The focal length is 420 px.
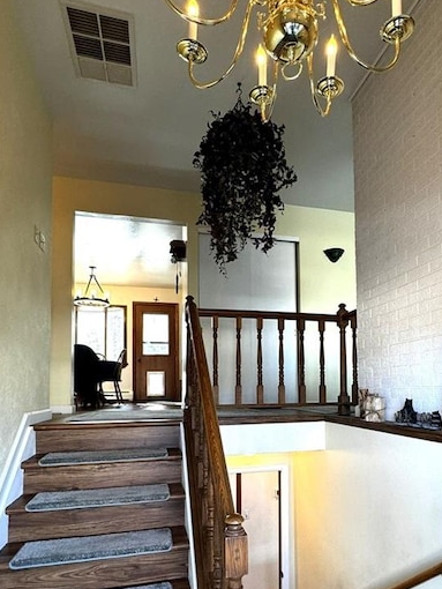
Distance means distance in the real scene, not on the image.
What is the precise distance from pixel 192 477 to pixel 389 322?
1752 mm

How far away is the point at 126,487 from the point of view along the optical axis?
250cm

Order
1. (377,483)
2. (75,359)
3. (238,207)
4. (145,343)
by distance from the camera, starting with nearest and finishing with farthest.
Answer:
1. (377,483)
2. (238,207)
3. (75,359)
4. (145,343)

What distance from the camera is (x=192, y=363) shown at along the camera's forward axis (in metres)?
2.95

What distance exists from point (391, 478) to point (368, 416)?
0.52 meters

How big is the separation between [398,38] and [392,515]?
236 centimetres

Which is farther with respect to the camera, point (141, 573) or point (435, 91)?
point (435, 91)

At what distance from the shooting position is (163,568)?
1.99m

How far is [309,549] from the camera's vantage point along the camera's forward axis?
3796mm

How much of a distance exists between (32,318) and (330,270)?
4.08m

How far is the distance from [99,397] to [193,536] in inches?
143

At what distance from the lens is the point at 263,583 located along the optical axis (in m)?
5.31

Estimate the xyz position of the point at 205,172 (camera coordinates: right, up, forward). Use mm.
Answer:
(-83, 781, 3061)

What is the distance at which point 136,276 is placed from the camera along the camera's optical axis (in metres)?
8.63

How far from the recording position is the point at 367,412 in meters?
2.79

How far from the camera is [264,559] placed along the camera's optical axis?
5.44 m

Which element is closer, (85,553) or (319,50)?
(85,553)

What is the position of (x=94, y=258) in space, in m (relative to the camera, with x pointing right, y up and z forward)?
(-2.10, 0.51, 7.49)

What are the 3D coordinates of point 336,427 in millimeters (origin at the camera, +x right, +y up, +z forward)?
(918, -1071, 3111)

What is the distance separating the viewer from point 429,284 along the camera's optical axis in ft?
8.29

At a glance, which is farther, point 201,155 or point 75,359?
point 75,359

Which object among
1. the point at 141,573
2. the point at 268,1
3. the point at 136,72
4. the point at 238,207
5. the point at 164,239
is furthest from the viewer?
the point at 164,239

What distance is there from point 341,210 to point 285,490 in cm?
384
